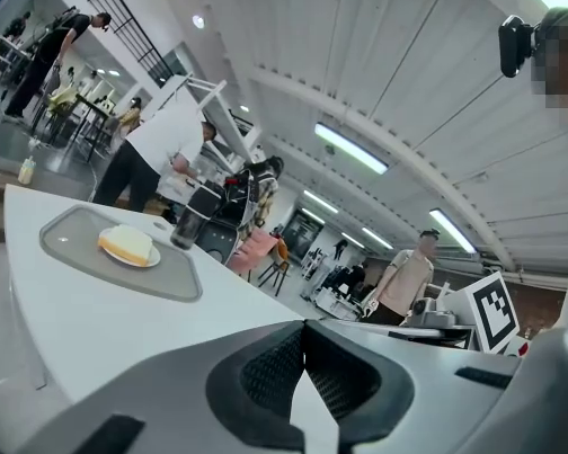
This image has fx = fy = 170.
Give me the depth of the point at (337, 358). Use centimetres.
6.8 centimetres, roughly.
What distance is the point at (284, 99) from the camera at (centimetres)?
260.7 centimetres from the camera.
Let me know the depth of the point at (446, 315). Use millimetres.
It's about 105 millimetres away.
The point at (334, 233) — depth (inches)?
Close to 186.5 inches.
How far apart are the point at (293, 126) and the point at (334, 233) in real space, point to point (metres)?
It's about 2.984 metres.
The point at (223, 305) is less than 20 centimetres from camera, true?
No
